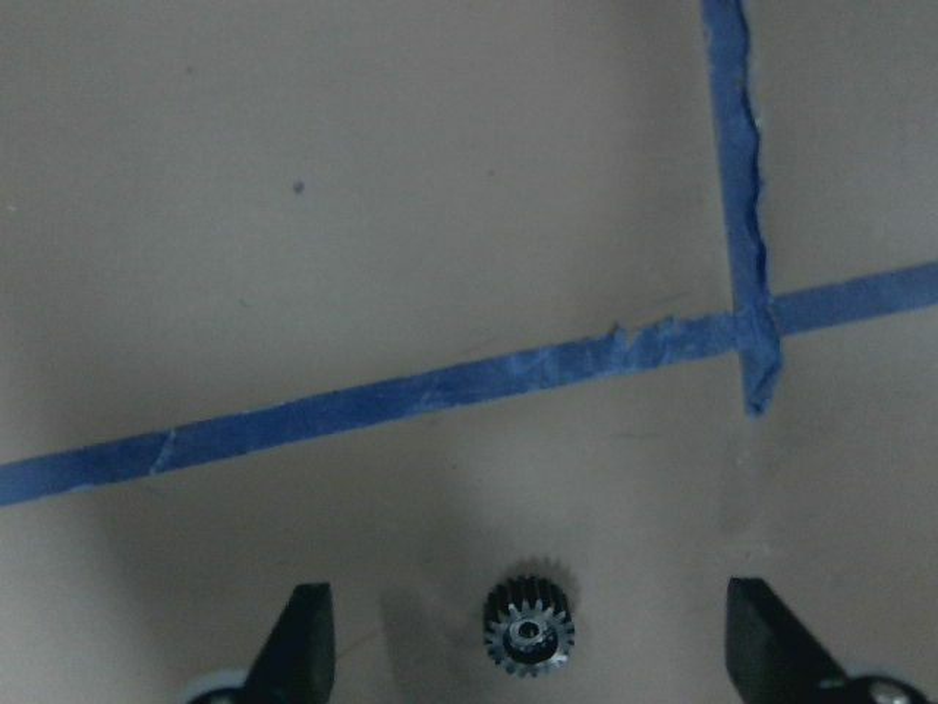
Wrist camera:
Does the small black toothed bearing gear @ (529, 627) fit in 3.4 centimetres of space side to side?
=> yes
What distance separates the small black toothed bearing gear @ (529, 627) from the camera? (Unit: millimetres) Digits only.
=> 168
